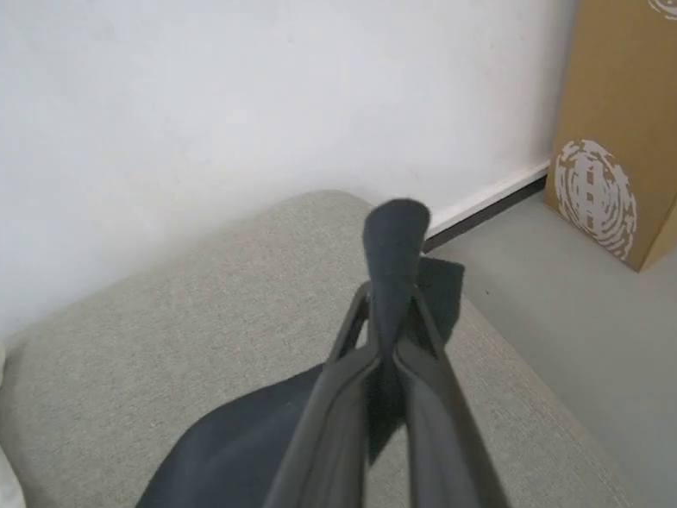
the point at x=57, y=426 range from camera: 0.379 meters.
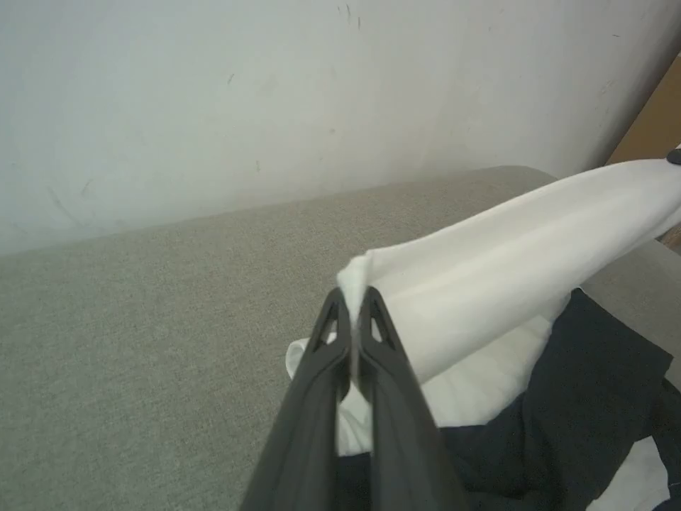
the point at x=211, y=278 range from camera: 0.344 meters.
